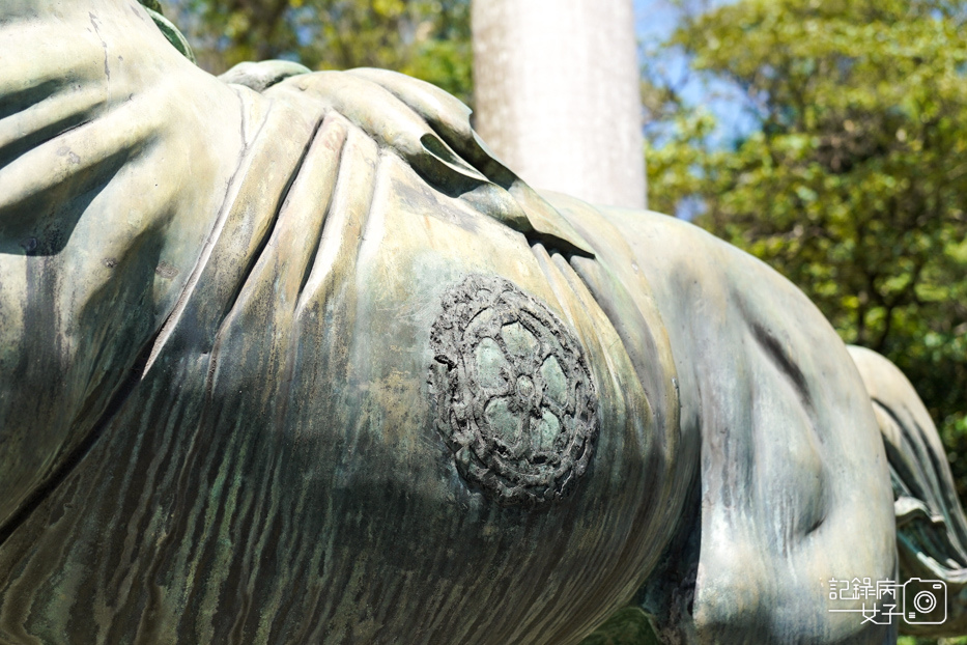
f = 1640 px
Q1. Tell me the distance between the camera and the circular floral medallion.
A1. Around 1.52m.

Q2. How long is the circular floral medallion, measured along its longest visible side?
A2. Around 0.22m, longest side.

